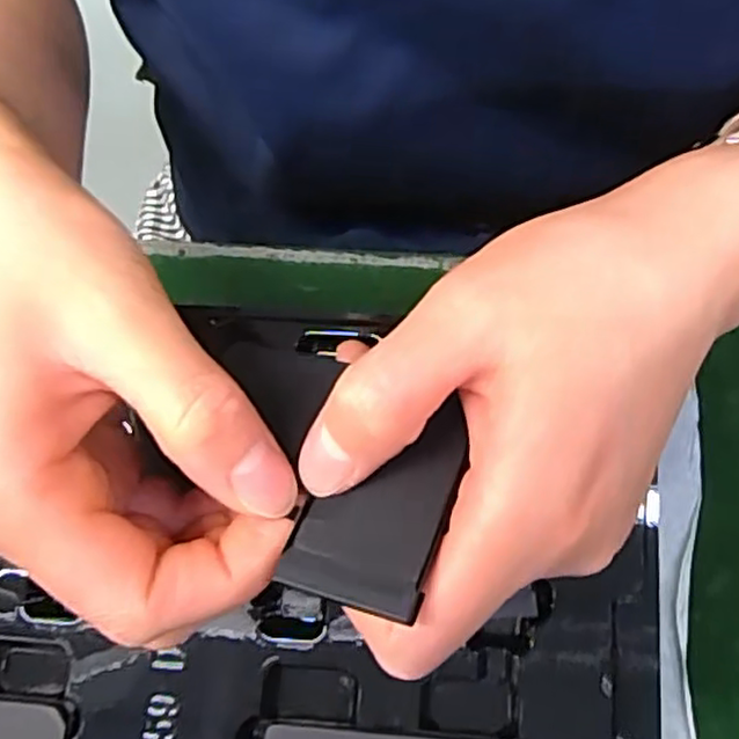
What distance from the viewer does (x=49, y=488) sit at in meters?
0.16

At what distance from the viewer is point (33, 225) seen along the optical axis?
6.67 inches

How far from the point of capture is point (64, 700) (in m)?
0.25

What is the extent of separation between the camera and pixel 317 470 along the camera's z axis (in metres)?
0.17

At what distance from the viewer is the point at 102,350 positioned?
164mm

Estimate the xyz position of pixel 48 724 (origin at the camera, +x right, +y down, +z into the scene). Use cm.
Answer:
(-9.8, 10.8, 24.8)

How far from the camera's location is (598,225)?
6.66 inches

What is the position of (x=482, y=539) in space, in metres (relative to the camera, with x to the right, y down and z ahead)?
(0.023, 0.034, 0.153)

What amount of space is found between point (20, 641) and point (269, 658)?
79 millimetres

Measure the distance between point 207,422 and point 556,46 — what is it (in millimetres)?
163

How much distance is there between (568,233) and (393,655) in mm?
100

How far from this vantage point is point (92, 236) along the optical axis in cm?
17.2

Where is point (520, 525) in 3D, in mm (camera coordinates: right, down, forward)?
(31, 31, 151)

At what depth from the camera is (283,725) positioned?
0.24 m

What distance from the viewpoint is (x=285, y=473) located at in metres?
0.18
